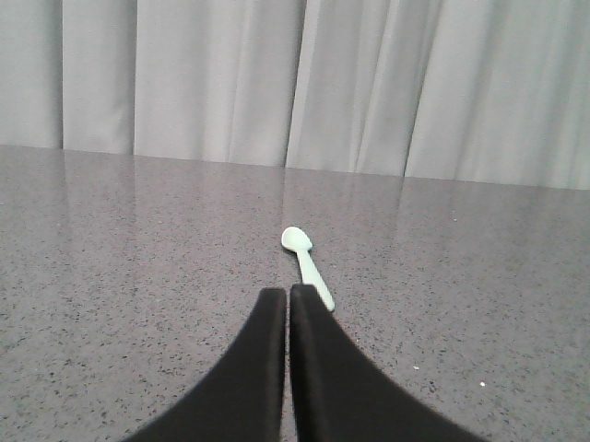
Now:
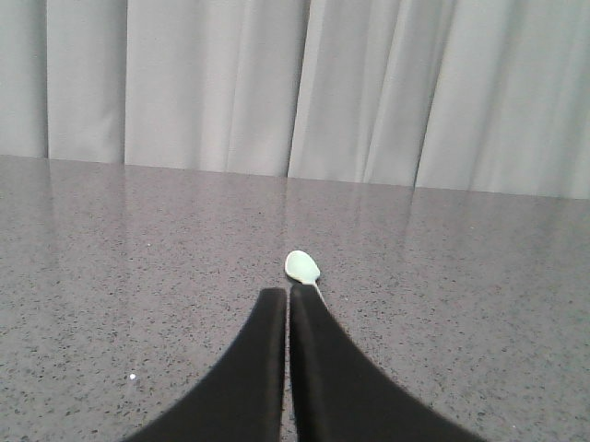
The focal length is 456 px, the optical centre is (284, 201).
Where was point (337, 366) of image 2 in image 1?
on the gripper
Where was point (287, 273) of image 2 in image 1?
[283, 245]
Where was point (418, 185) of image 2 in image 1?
[407, 175]
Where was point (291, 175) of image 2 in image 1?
[289, 165]
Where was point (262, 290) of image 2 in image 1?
[261, 259]
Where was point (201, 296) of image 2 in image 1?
[208, 263]
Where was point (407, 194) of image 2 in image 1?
[396, 183]
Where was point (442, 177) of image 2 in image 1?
[429, 167]
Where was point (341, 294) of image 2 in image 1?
[330, 262]
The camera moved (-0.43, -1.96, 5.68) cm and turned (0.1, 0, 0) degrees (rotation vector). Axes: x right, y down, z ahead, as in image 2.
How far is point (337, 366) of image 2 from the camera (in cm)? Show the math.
Match in image 1: it moves with the camera, so can't triangulate
Depth by eye ≈ 7.9 cm
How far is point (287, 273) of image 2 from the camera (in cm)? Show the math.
Match in image 1: (283, 245)
Lens distortion: small
Corrected for the turn = (283, 245) rotated by (-0.1, 0, 0) degrees = (283, 246)
Disparity in y = 246 - 273 = -27 px
Pixels from centre = 246 - 201 = 45 px
Depth = (focal length × move down - pixels from centre × move ahead) / disparity = (456 × (-1.96) - 45 × 5.68) / (-27) = (-893.76 - 255.6) / (-27) = -1149.36 / (-27) = 42.6 cm
